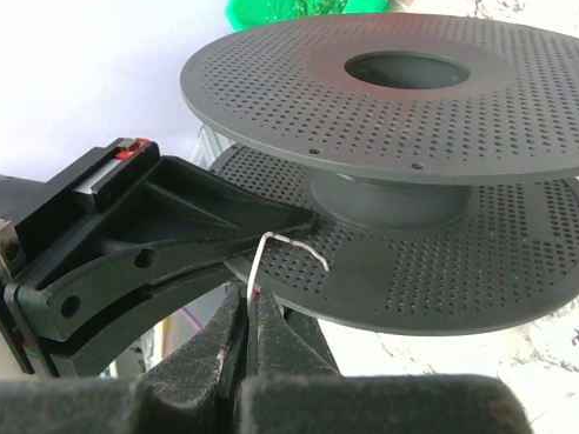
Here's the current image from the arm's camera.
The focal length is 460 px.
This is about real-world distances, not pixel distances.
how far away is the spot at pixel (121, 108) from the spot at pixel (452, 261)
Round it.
64 cm
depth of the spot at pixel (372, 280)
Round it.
18 cm
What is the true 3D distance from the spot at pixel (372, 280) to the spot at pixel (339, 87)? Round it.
8 cm
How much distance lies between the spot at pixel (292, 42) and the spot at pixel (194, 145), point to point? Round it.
60 cm
